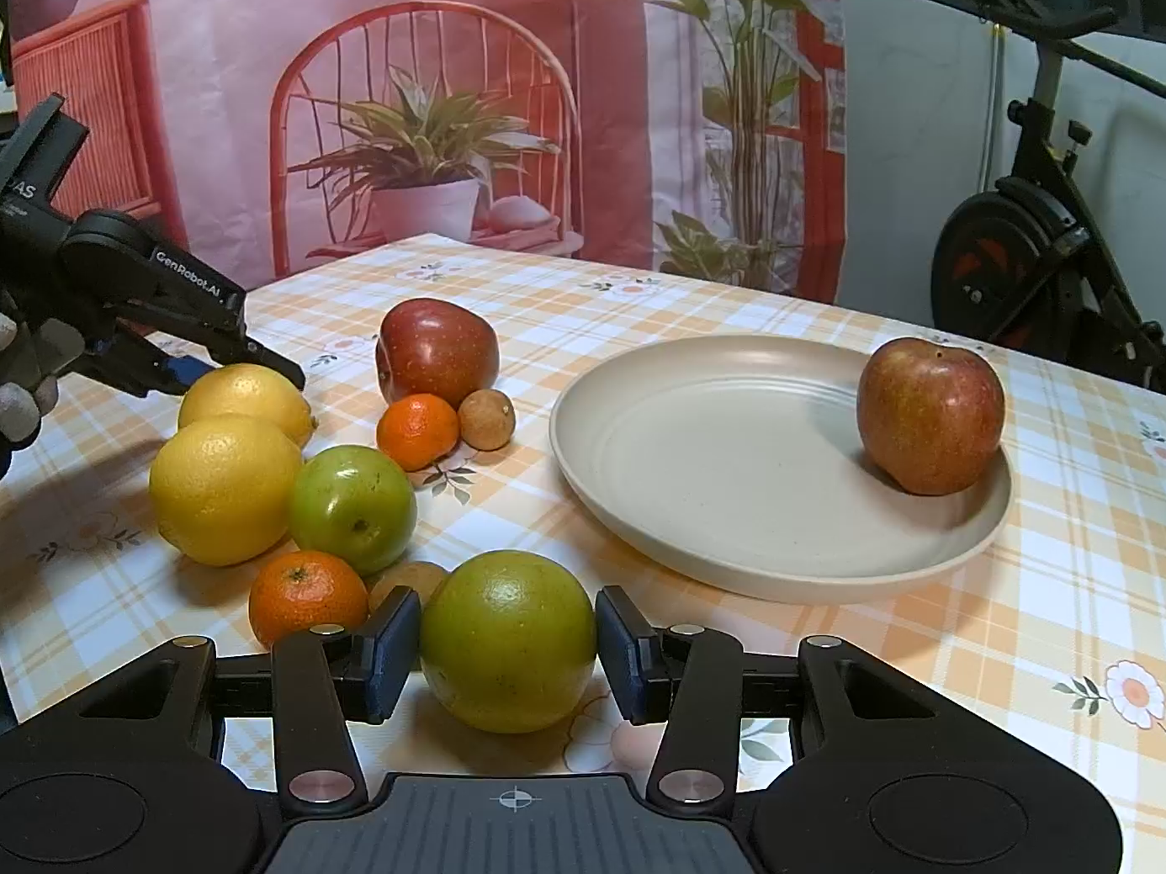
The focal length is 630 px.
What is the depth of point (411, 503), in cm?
21.1
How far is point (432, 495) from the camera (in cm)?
26.2
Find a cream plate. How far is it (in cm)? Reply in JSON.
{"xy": [716, 453], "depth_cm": 25.9}
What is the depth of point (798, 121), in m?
0.819
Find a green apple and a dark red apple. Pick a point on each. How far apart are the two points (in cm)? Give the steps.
Green apple: pixel (352, 503), depth ~ 19.8 cm
Dark red apple: pixel (436, 347), depth ~ 27.8 cm
Difference across the image ~ 6.6 cm
Depth difference = 27.8 - 19.8 = 8.0 cm
Total distance = sqrt(difference across the image**2 + depth difference**2) = sqrt(6.6**2 + 8.0**2) = 10.4 cm
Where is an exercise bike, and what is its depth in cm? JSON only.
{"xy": [1025, 271], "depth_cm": 87.2}
